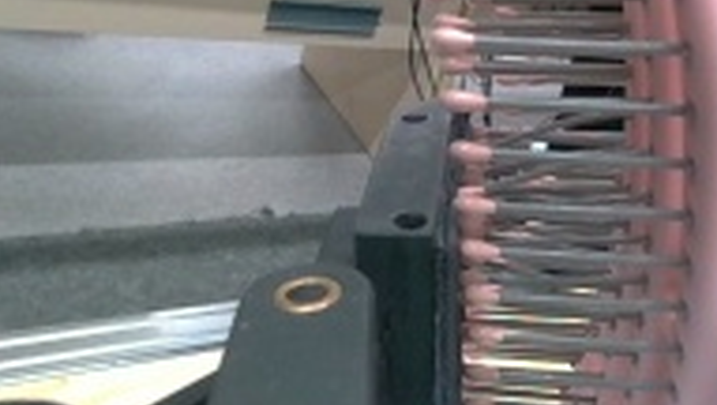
depth order point x=125, y=69 vs the pink brush at x=670, y=103 - farther	point x=125, y=69
farthest of point x=125, y=54 and point x=46, y=204	point x=125, y=54
Distance (point x=167, y=1, the pink brush at x=670, y=103)	4 ft
estimated depth of point x=39, y=110	5 ft
true distance point x=125, y=54 to point x=613, y=324	6 ft
point x=39, y=110 to point x=260, y=69 dist	2 ft
depth of point x=167, y=1	4 ft
depth at point x=260, y=69	7 ft
